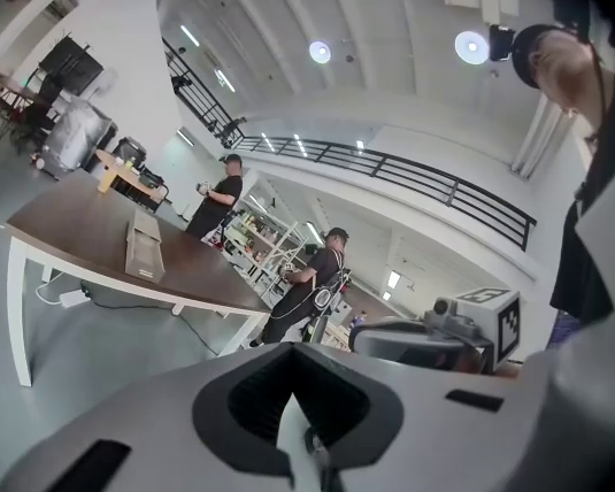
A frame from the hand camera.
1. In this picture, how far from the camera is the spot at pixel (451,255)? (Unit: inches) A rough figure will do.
approx. 75 in
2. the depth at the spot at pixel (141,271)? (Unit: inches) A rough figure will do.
approx. 14 in
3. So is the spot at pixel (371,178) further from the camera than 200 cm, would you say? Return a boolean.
true
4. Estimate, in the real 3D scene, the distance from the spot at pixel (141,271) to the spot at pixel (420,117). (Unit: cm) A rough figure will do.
approx. 475 cm
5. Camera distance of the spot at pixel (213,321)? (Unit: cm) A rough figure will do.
approx. 169 cm
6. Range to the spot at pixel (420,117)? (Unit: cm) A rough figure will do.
approx. 294 cm
